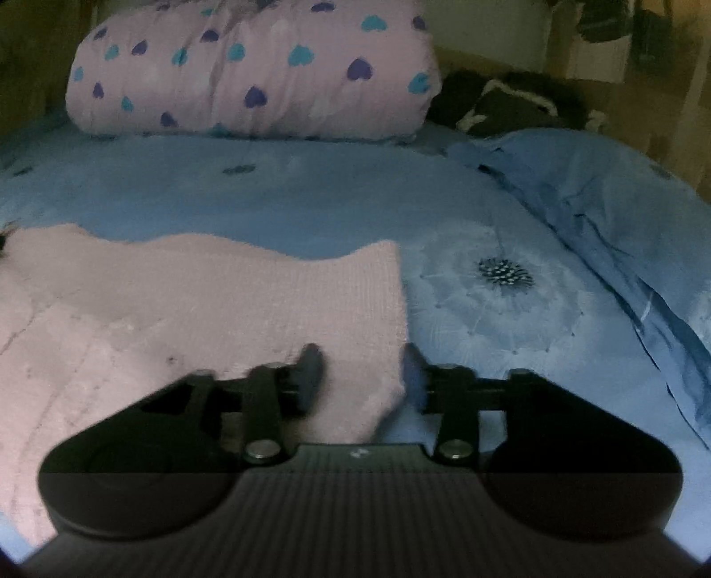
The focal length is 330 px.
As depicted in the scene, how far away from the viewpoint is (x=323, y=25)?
1.441 ft

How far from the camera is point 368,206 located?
34.5 cm

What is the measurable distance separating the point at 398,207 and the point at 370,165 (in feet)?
0.507

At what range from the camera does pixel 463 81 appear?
34.76 inches

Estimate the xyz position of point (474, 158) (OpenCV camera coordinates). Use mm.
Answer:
(206, -220, 554)

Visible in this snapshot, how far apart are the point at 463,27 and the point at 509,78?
0.272m

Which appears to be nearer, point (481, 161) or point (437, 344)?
point (437, 344)

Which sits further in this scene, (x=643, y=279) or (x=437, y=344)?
(x=643, y=279)

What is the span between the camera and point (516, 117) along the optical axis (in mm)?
753

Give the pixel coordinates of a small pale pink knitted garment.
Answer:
[178, 303]

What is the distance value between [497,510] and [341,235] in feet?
0.862

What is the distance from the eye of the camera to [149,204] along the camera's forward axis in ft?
1.025

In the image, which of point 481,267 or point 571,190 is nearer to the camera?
point 481,267

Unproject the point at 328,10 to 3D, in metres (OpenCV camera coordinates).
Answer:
(-0.060, -0.471, 0.439)

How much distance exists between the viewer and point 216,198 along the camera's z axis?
338 millimetres

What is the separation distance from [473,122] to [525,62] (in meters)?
0.488

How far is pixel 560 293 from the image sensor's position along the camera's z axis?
248mm

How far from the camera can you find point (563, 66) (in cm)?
81.2
